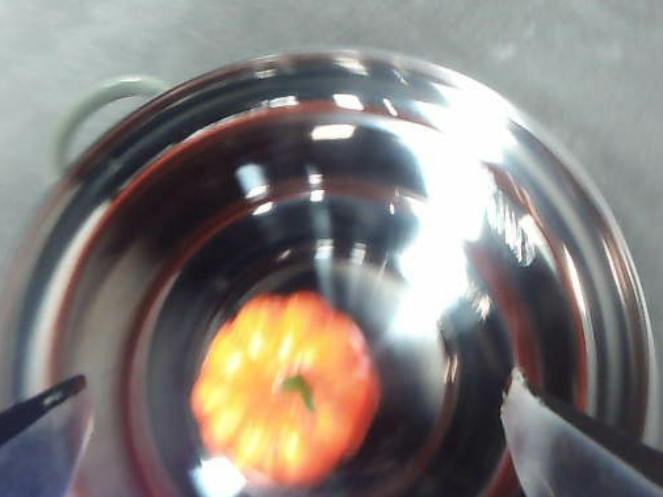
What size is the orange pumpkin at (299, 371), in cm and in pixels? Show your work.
Physical size ~ 7.4 cm
Edge pixels: (239, 467), (338, 310)
Size in the image = sqrt((338 - 239)**2 + (467 - 310)**2) = 186 px
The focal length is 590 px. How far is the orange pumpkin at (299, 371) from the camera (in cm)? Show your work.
Distance from the camera = focal length * physical size / size in the image = 590 * 7.4 / 186 = 23.5 cm
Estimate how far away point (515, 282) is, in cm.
25.6
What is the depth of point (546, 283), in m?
0.24
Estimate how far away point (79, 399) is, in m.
0.11
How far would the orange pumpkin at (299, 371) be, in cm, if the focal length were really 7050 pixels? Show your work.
Distance from the camera = focal length * physical size / size in the image = 7050 * 7.4 / 186 = 280.5 cm
